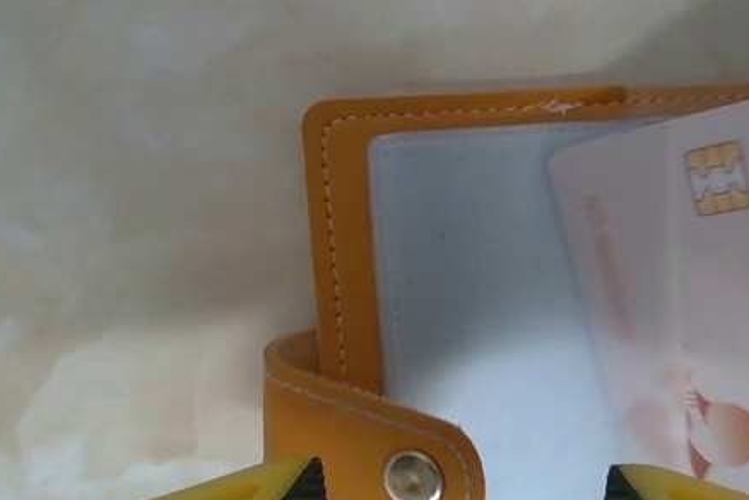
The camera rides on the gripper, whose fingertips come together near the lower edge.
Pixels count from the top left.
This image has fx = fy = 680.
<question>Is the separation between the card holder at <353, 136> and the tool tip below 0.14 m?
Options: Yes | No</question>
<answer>Yes</answer>
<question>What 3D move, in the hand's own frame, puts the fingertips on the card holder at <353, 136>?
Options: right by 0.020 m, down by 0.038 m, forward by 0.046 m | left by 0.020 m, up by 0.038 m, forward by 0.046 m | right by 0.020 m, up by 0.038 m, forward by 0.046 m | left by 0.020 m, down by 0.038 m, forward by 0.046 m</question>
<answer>left by 0.020 m, up by 0.038 m, forward by 0.046 m</answer>
